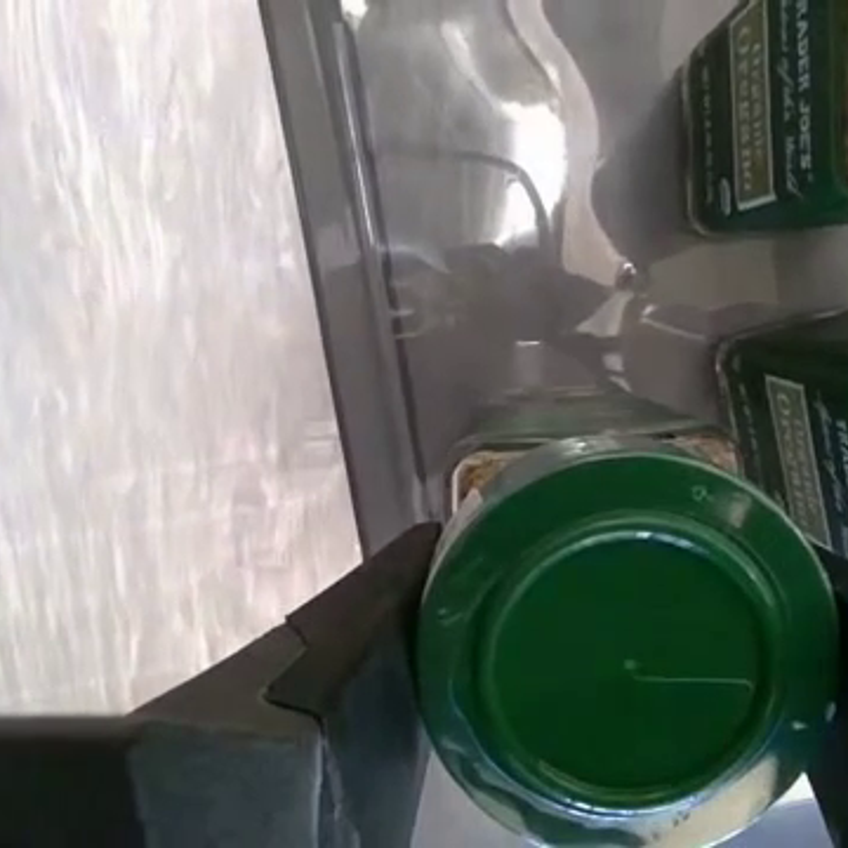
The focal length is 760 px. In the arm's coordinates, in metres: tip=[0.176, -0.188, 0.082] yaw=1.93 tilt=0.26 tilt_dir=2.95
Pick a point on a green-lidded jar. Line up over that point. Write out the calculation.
Green-lidded jar: pixel (627, 648)
Where the gripper would land: (604, 558)
Gap right in the image: about -0.005 m (measured parallel to the ground, though from here the point appears right of the landing spot)
Gap up in the image: about 0.001 m
Image right, in the arm's axes = (cos(yaw), sin(yaw)) = (cos(1.93), sin(1.93)) = (-0.352, 0.936)
Image up, in the arm's axes = (-sin(yaw), cos(yaw)) = (-0.936, -0.352)
Move = gap right * image right + gap up * image up = -0.005 * (-0.352, 0.936) + 0.001 * (-0.936, -0.352) = (0.001, -0.005) m
Goal = tip + move = (0.176, -0.188) + (0.001, -0.005) = (0.177, -0.193) m
Length of the move = sqrt(0.001^2 + (-0.005)^2) = 0.005 m
Lined up before moving (within 0.02 m)? 0.005 < 0.02, so yes
